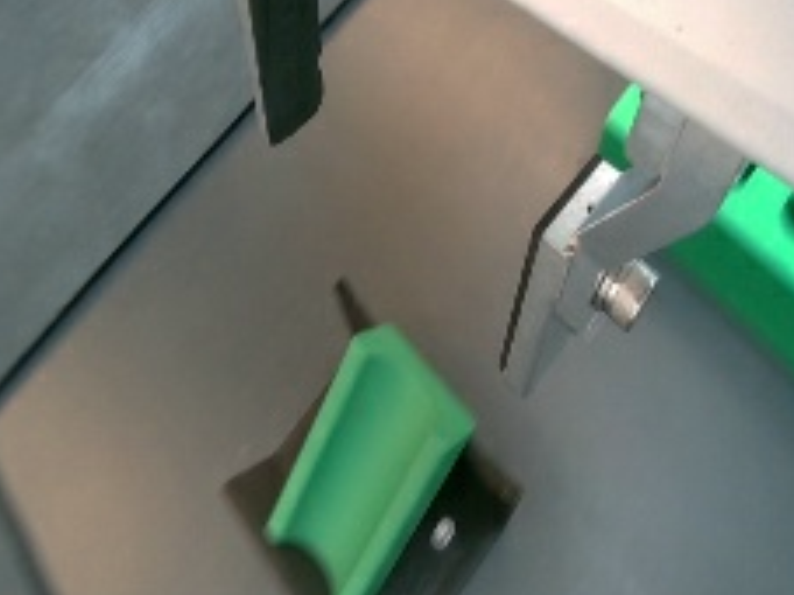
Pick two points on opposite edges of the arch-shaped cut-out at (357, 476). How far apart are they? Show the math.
Actual size: about 6.3 cm
Edges: (305, 445), (422, 515)
Apparent size = sqrt((422 - 305)^2 + (515 - 445)^2) = 136 px
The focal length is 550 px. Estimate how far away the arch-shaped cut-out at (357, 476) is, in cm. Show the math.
Depth = focal length * actual size / apparent size = 550 * 6.3 / 136 = 25.5 cm
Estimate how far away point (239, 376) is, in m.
0.358
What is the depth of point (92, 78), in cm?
37.1
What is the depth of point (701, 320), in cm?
32.5
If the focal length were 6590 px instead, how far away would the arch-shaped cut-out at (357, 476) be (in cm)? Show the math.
Depth = focal length * actual size / apparent size = 6590 * 6.3 / 136 = 305.3 cm
